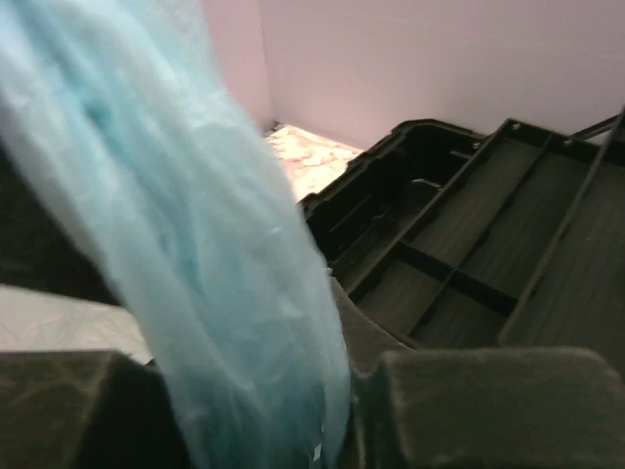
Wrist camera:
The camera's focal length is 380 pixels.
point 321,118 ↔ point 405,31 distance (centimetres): 25.9
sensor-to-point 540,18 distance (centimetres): 44.3
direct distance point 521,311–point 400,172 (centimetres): 38.7
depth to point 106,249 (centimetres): 4.3
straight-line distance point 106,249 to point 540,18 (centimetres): 55.6
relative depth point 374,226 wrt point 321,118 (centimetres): -20.0
